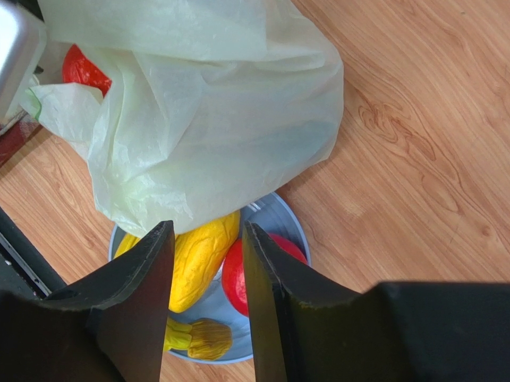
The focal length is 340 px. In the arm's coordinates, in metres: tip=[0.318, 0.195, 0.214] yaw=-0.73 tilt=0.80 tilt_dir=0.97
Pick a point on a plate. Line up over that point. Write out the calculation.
Plate: at (276, 219)
Spot straight below the gripper: (227, 201)
Error right in the image ≈ 0.039 m
Error up in the image ≈ -0.028 m
Image right, in the arm's axes = (cos(yaw), sin(yaw)) = (cos(-0.73), sin(-0.73)) = (0.745, -0.667)
Image up, in the arm's axes = (-sin(yaw), cos(yaw)) = (0.667, 0.745)
Move = error right × image right + error up × image up = 0.039 × (0.745, -0.667) + (-0.028) × (0.667, 0.745) = (0.010, -0.047) m
New position = tip + move = (0.318, 0.195) + (0.010, -0.047) = (0.328, 0.148) m
Length of the move = √(0.010² + (-0.047)²) = 0.048 m
Lined up before the move (within 0.02 m)? 0.048 ≥ 0.02, so no
